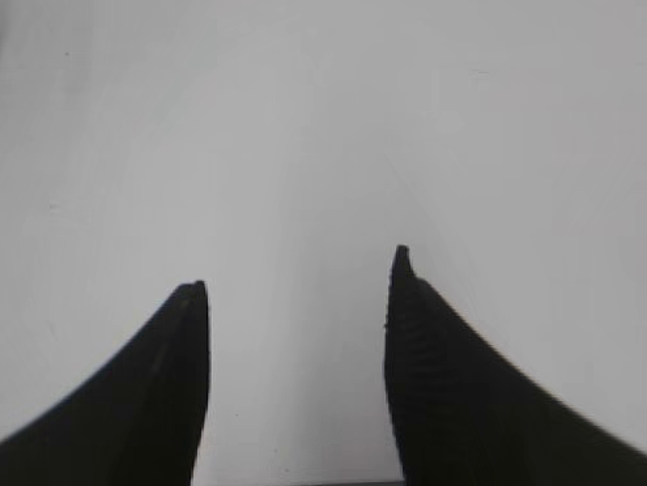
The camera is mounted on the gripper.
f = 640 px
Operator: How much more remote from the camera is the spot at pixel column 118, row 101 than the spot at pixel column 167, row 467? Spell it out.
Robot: three hundred forty-two millimetres
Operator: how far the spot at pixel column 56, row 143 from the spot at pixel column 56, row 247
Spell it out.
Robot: eighty-one millimetres
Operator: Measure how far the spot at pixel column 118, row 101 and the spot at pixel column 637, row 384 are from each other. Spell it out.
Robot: three hundred fifty-six millimetres
